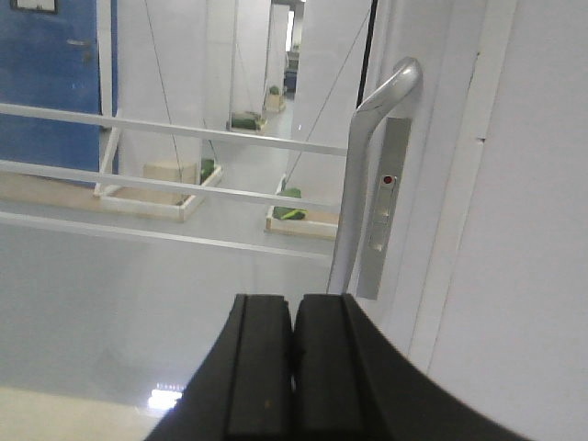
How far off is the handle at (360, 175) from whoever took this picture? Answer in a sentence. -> It's 47.3 cm away.
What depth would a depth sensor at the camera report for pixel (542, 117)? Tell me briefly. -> 47.2 cm or so.
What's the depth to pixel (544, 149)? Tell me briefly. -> Estimated at 48.4 cm.
